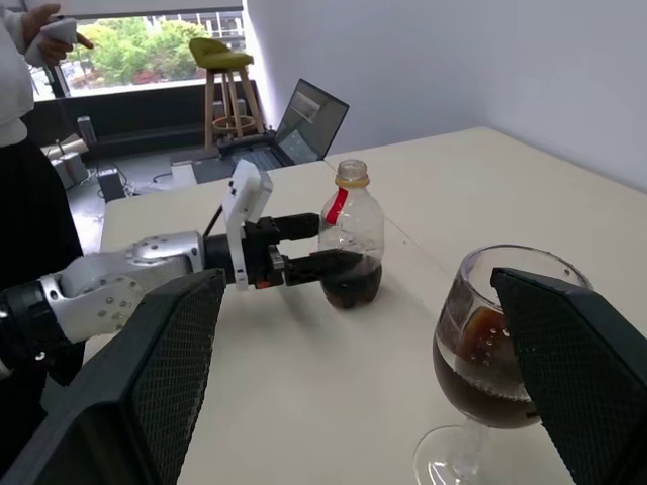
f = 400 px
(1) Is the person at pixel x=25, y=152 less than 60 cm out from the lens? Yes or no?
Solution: no
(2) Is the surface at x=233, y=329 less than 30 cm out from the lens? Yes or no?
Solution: no
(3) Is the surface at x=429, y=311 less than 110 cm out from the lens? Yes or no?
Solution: yes
